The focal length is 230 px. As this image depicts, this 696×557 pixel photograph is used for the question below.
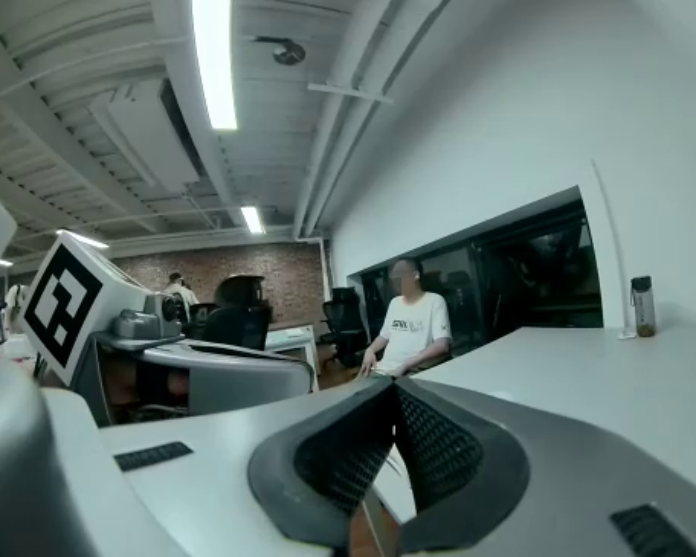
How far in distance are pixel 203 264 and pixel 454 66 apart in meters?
4.816

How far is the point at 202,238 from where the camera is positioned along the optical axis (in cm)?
415.8

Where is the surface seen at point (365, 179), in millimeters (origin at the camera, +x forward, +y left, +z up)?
(2712, -190, 1230)

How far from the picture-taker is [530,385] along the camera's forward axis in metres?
0.438

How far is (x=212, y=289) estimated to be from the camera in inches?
166.95

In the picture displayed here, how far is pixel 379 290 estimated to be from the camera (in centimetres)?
331.6

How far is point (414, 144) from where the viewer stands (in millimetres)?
1679

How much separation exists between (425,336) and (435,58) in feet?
6.437

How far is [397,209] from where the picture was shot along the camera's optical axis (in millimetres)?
2047

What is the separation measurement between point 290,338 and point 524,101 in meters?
2.243

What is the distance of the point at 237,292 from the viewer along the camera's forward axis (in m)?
1.099

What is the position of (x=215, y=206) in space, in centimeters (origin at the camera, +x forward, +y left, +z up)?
(348.9, 215.3, 111.2)

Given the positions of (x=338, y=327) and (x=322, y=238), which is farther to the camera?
(x=322, y=238)

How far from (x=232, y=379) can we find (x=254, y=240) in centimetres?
479.2

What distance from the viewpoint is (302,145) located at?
256.1cm

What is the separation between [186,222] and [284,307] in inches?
96.30

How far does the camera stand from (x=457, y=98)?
1153mm

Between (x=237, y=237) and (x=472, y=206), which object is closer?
(x=472, y=206)

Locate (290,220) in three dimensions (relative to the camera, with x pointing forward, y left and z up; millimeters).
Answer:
(4709, 1199, 1179)

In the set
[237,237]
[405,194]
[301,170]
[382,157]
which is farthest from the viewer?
[237,237]

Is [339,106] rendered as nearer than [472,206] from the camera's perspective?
No

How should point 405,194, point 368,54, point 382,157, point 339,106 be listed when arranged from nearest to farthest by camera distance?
point 368,54 < point 339,106 < point 405,194 < point 382,157

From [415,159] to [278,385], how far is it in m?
1.950
